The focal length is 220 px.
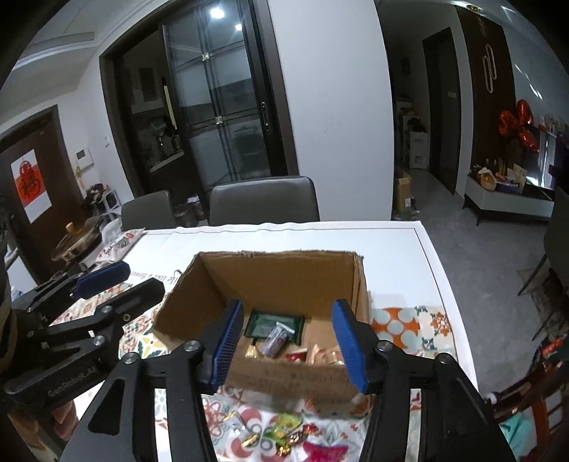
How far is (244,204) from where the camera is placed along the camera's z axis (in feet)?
2.303

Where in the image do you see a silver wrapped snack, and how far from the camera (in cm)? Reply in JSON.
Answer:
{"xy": [276, 341], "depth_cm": 30.9}

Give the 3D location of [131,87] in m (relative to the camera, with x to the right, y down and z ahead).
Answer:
(-1.740, -1.758, 1.480)

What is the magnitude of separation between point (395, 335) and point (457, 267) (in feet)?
4.614

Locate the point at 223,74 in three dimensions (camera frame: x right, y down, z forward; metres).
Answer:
(-0.425, -1.119, 1.071)

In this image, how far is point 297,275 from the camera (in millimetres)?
298

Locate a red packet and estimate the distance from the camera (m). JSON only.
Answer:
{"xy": [297, 355], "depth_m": 0.304}

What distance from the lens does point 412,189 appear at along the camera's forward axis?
2300 millimetres

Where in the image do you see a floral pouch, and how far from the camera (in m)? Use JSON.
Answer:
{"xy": [119, 243], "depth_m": 0.652}

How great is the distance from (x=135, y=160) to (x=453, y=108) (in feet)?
11.416

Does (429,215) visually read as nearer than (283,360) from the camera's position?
No

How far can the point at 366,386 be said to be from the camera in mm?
65

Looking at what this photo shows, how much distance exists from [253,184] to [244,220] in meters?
0.119

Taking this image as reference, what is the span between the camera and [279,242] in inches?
22.56

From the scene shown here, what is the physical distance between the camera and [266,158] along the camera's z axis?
1.413 meters

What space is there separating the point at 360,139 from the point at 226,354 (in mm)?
1304

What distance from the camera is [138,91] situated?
5.274ft

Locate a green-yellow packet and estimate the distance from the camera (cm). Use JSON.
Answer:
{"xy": [286, 425], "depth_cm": 21.6}

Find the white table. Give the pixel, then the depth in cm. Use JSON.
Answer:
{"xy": [391, 249], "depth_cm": 47.7}

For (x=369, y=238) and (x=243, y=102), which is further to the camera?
(x=243, y=102)

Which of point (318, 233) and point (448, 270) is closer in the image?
point (318, 233)

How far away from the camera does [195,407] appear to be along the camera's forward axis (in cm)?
4.9

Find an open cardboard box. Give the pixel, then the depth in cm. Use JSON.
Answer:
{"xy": [285, 277], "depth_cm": 30.5}
